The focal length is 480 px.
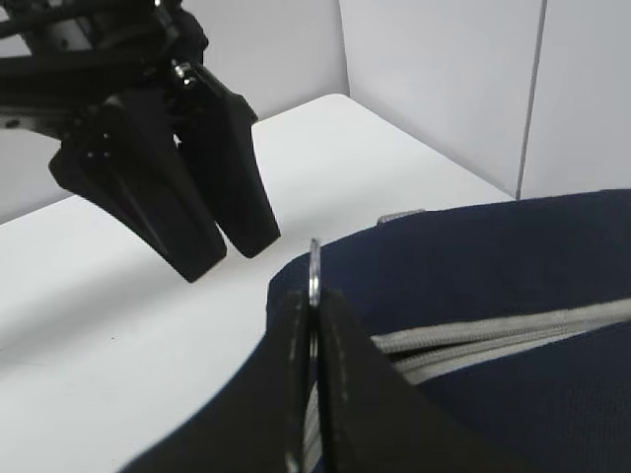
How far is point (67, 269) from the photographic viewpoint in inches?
23.44

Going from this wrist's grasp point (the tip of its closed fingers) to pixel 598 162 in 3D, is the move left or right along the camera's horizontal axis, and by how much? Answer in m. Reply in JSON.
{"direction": "right", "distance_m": 0.254}

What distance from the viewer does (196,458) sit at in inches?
2.27

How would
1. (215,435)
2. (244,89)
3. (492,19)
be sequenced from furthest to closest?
1. (244,89)
2. (492,19)
3. (215,435)

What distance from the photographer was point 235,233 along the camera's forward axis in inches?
10.08

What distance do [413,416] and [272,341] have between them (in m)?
0.032

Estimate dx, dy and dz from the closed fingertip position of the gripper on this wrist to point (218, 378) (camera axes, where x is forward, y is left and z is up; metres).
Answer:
(0.312, 0.088, -0.118)

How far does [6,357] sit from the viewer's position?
501mm

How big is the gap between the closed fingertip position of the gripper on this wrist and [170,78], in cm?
15.7

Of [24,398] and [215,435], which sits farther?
[24,398]

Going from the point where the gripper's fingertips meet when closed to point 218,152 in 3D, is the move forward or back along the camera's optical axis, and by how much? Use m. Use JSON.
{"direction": "forward", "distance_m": 0.125}

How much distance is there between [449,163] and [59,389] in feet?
1.649

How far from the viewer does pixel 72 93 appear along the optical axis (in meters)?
0.201

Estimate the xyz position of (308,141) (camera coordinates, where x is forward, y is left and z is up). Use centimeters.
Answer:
(73.9, 1.5, 11.8)

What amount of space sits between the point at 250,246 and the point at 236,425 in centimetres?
19.3

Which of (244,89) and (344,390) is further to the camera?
(244,89)

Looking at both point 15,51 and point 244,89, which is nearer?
point 15,51

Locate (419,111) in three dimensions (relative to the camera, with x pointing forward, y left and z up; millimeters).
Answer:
(679, -142, 150)

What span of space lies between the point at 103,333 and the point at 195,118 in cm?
35.0

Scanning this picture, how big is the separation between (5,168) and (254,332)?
45.2 cm

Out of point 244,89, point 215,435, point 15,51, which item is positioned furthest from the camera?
point 244,89

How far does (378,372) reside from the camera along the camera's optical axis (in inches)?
3.16

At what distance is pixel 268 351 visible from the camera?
0.286ft

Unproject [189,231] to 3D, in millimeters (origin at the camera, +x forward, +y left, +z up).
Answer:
(216, 57, -6)

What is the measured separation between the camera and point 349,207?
1.949 ft

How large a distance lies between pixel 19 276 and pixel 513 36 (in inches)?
24.54

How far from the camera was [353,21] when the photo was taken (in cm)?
75.9
